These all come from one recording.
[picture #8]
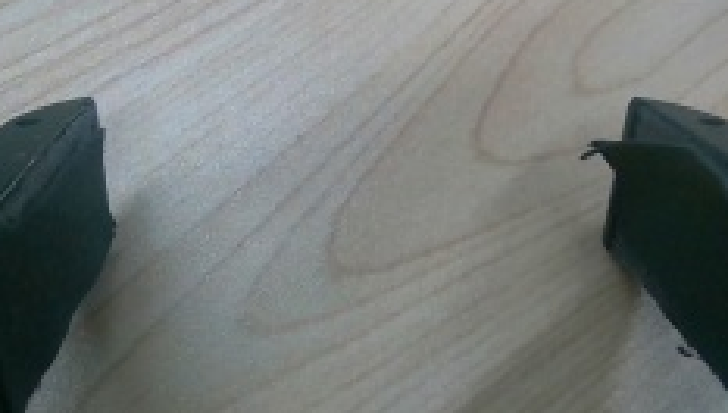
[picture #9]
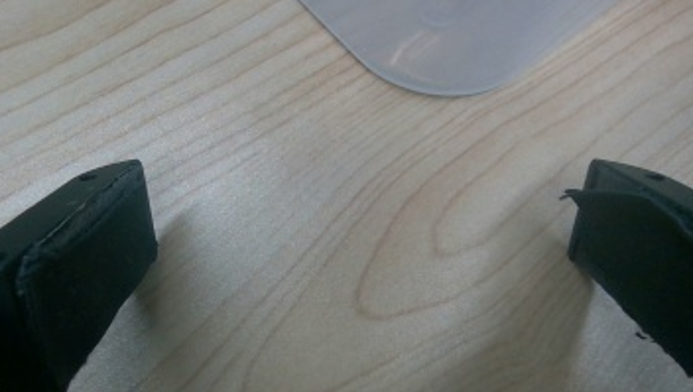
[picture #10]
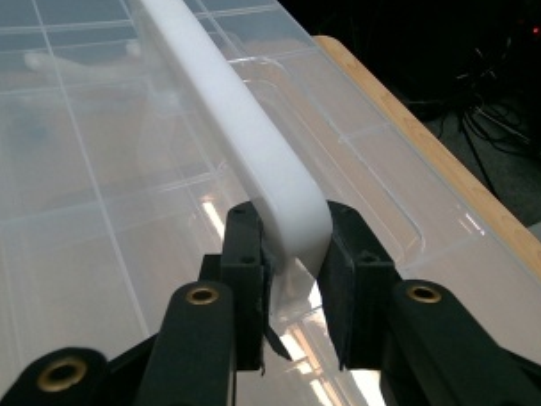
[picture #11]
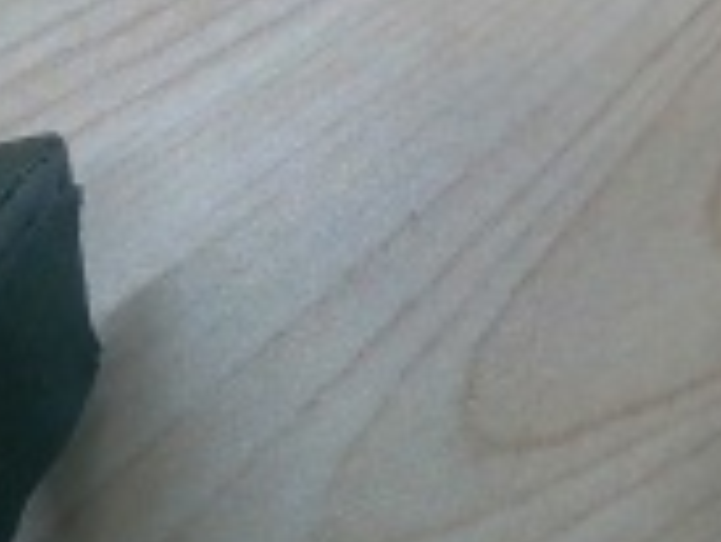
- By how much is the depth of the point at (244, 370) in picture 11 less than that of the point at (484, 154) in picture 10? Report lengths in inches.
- 58 inches
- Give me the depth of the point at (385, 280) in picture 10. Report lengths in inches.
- around 3 inches
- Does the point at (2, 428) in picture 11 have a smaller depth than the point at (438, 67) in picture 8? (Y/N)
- Y
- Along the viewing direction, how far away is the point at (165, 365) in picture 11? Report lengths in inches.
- around 4 inches
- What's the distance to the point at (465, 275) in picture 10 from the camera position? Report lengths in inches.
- around 14 inches
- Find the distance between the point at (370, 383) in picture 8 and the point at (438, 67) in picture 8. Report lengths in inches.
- around 2 inches
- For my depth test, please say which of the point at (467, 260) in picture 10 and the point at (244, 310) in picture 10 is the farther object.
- the point at (467, 260) in picture 10
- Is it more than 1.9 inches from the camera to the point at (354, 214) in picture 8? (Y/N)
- Y
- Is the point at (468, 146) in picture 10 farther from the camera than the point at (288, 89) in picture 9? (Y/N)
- Y
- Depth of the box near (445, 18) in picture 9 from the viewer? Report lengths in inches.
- around 5 inches
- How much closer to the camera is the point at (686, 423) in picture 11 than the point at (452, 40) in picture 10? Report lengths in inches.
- 52 inches
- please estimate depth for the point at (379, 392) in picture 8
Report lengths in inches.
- around 4 inches
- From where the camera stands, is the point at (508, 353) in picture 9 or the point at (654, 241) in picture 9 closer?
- the point at (654, 241) in picture 9
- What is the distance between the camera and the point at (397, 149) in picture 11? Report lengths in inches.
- around 4 inches
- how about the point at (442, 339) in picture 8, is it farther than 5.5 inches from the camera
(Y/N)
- N
